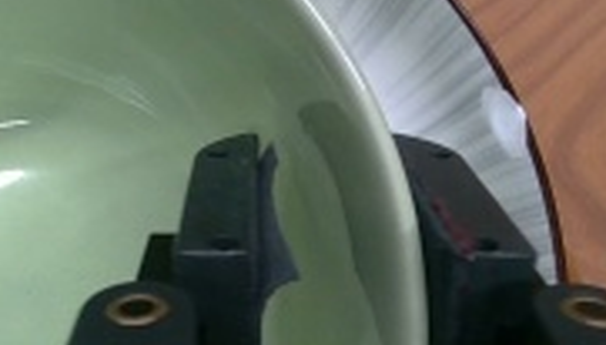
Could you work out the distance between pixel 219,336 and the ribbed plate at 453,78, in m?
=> 0.074 m.
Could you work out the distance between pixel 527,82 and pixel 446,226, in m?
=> 0.084 m.
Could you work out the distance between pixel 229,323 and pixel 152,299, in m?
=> 0.009 m.
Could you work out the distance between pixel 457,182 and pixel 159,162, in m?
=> 0.071 m.
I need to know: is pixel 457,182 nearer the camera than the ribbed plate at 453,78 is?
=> Yes.
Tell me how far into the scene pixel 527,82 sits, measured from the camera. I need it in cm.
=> 15.4 cm.
